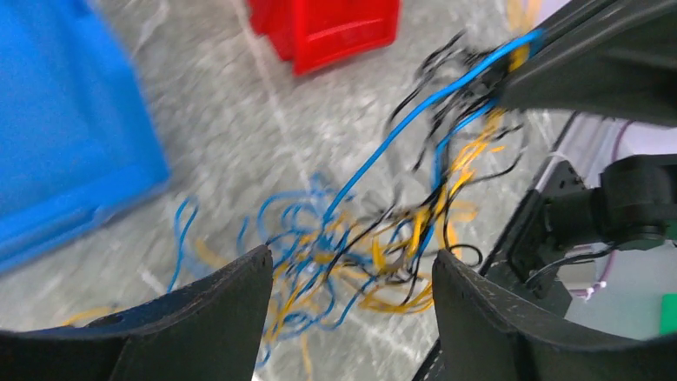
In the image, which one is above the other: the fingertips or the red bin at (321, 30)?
In the image, the red bin at (321, 30) is above the fingertips.

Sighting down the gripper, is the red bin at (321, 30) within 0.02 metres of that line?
No.

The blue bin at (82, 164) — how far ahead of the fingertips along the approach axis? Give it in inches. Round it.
Looks like 3 inches.

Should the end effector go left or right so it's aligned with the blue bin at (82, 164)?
I'd say left.

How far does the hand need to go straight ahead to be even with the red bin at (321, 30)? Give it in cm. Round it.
Around 22 centimetres forward.

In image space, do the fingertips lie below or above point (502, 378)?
In the shot, the fingertips are above point (502, 378).

